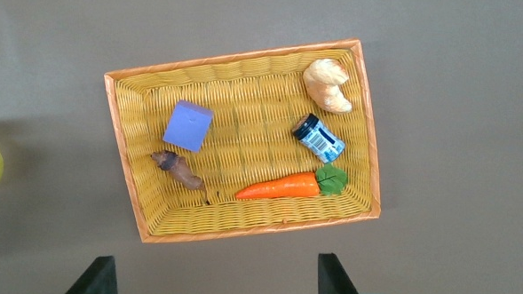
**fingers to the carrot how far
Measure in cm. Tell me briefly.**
That's about 42.3 centimeters.

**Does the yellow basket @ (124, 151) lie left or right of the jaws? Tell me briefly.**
I'm going with left.

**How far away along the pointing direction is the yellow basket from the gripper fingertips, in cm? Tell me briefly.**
37.2 centimeters forward.

